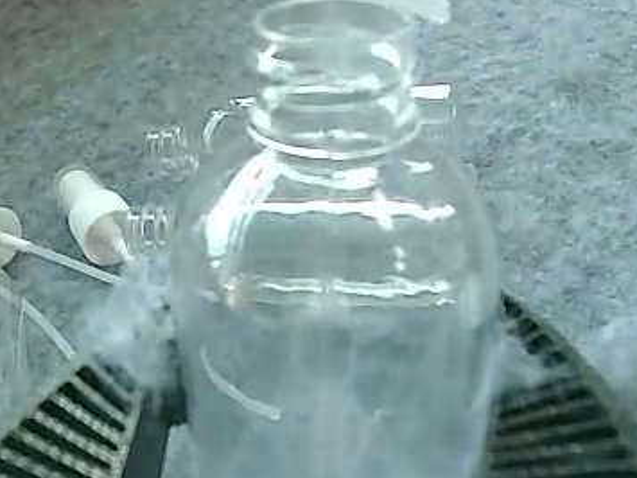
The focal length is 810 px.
### The point at (542,160) nearer to the lens than the point at (65,423)?
No

### Need the closer of the point at (90,31) and the point at (472,114) to the camera.
The point at (472,114)

### Which is closer: the point at (463,137), the point at (200,67)?
The point at (463,137)

### How far from the camera would you say the point at (56,0) is?
43.1 centimetres

### Length of the straight line joining the point at (56,0) and the point at (472,114)?
24.9 centimetres

